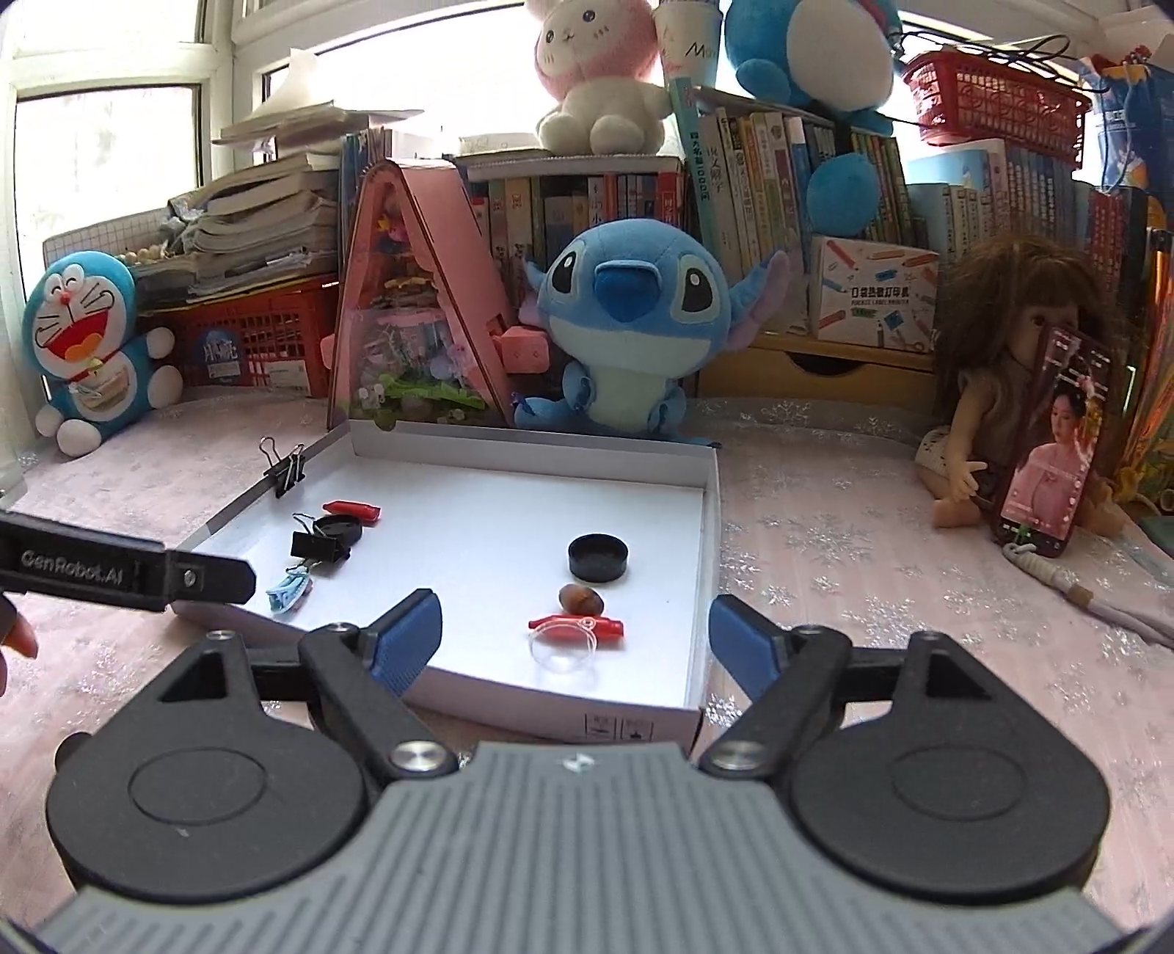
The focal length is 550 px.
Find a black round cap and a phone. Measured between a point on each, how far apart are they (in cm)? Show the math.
Black round cap: pixel (596, 558), depth ≈ 30.7 cm
Phone: pixel (1041, 494), depth ≈ 29.8 cm
Offset across the image ≈ 33.3 cm
Depth offset = 30.7 - 29.8 = 0.9 cm
Straight-line distance = √(offset across the image² + depth offset²) = √(33.3² + 0.9²) = 33.3 cm
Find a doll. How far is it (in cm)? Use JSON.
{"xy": [1017, 282], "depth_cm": 29.2}
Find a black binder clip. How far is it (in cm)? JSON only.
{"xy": [287, 468], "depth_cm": 36.1}
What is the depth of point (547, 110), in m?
0.588
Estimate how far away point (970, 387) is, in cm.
36.4
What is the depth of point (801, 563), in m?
0.313
